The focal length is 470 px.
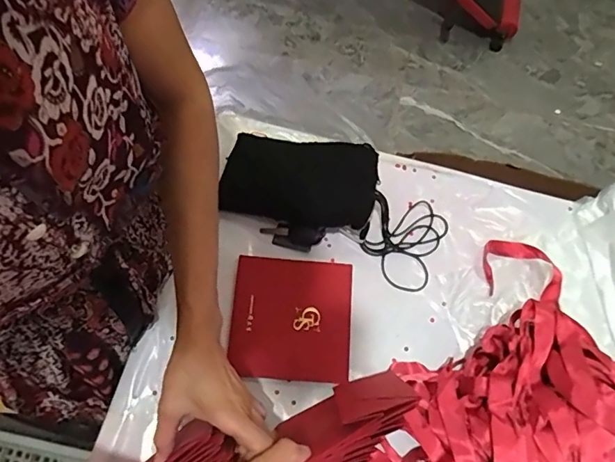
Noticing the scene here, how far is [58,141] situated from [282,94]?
1.346 metres

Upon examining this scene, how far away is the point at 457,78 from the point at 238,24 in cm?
80.0

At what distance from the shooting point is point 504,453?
0.452 meters

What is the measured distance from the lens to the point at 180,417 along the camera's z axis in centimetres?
41.2

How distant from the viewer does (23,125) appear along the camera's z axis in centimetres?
25.0

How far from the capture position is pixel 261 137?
0.618m

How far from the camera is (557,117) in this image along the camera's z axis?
1.587m

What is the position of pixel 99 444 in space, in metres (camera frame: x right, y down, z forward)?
(-0.225, 0.231, 0.512)

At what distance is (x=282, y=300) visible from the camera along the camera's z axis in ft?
1.829

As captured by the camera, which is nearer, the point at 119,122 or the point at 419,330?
the point at 119,122

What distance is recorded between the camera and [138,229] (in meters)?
0.463

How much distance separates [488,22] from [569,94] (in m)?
0.368

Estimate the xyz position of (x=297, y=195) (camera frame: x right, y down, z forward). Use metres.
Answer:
(-0.012, -0.043, 0.574)

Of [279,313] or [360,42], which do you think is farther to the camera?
[360,42]

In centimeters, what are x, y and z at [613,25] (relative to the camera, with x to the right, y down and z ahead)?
(106.9, -71.7, 165.0)

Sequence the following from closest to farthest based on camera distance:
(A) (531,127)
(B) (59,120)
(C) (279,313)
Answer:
(B) (59,120) < (C) (279,313) < (A) (531,127)

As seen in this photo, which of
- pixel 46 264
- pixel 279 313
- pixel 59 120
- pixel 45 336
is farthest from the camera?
pixel 279 313

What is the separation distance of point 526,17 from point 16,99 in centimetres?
195.2

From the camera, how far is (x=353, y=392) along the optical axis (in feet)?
1.727

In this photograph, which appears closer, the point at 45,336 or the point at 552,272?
the point at 45,336

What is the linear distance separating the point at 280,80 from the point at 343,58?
249 millimetres

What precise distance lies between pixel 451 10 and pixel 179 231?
5.178 ft

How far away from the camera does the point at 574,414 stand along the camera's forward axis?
1.483ft
